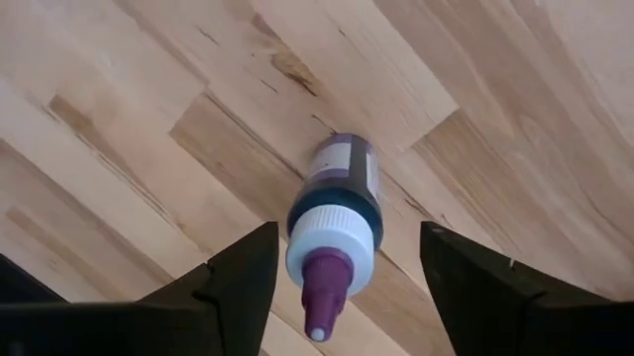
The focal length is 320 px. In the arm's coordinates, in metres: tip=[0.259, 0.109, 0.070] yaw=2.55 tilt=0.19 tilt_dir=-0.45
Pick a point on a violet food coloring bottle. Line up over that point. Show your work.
Violet food coloring bottle: pixel (338, 188)
Spot straight below the gripper: (352, 233)
Error right in the picture ~ -0.005 m
Error up in the picture ~ 0.016 m
Picture right, in the arm's axes = (cos(yaw), sin(yaw)) = (cos(2.55), sin(2.55)) = (-0.830, 0.558)
Picture up, in the arm's axes = (-sin(yaw), cos(yaw)) = (-0.558, -0.830)
Move = error right * picture right + error up * picture up = -0.005 * (-0.830, 0.558) + 0.016 * (-0.558, -0.830) = (-0.005, -0.016) m
New position = tip + move = (0.259, 0.109) + (-0.005, -0.016) = (0.254, 0.093) m
Distance to move = sqrt((-0.005)**2 + (-0.016)**2) = 0.017 m
Lined up before moving (within 0.02 m)? 0.017 < 0.02, so yes
